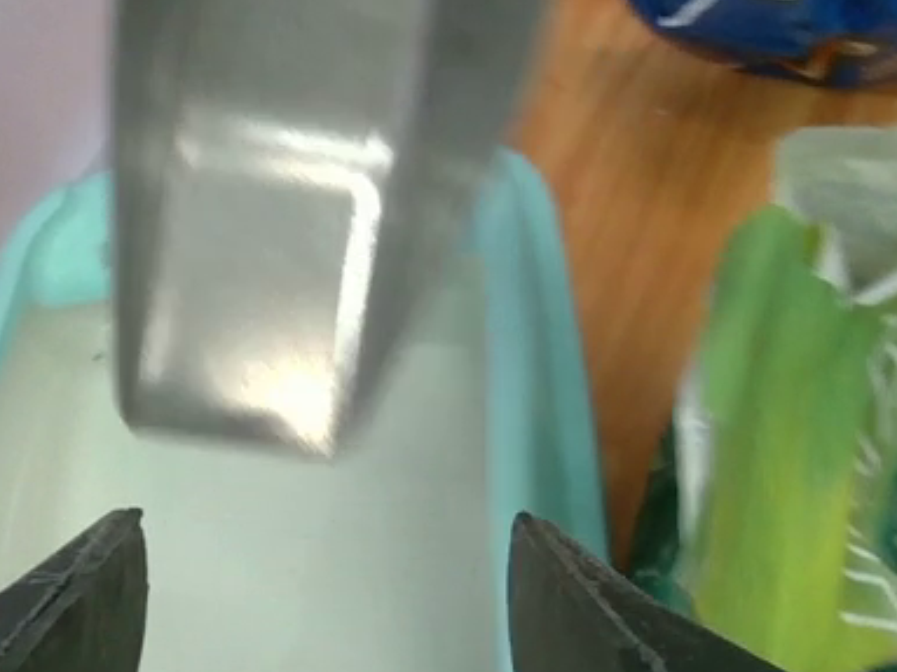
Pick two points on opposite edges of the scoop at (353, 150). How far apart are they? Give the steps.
True size ≈ 7.5 cm
Opposite edges: (111, 144), (492, 154)
Apparent size = √((492 - 111)² + (154 - 144)²) = 381 px
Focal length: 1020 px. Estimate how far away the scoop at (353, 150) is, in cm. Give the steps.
Distance from the camera = focal length · true size / apparent size = 1020 · 7.5 / 381 = 20.1 cm
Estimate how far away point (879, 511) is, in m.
0.375
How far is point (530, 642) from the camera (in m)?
0.130
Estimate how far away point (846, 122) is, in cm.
62.0
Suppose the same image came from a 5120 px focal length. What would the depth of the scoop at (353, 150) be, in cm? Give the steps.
Distance from the camera = focal length · true size / apparent size = 5120 · 7.5 / 381 = 100.8 cm
